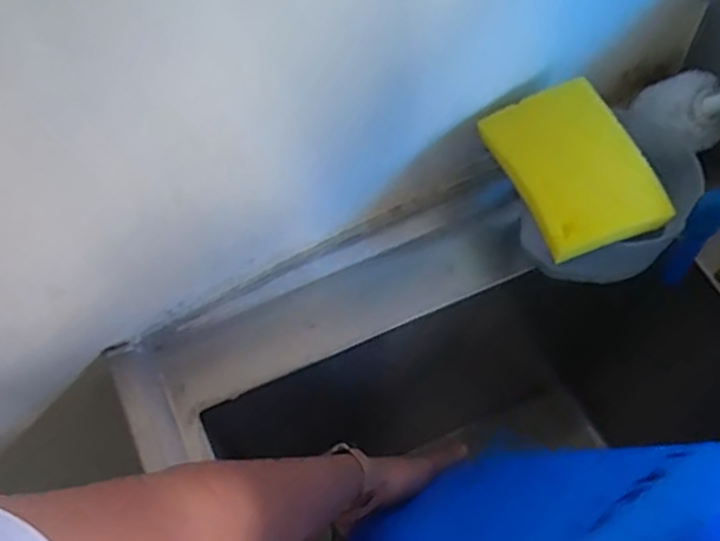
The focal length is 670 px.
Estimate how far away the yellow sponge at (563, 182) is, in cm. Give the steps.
Endpoints: (535, 93), (623, 241)
Actual size ~ 13.9 cm
Size in the image = sqrt((623 - 535)**2 + (241 - 93)**2) = 172 px
Depth = focal length * actual size / size in the image = 670 * 13.9 / 172 = 54.1 cm
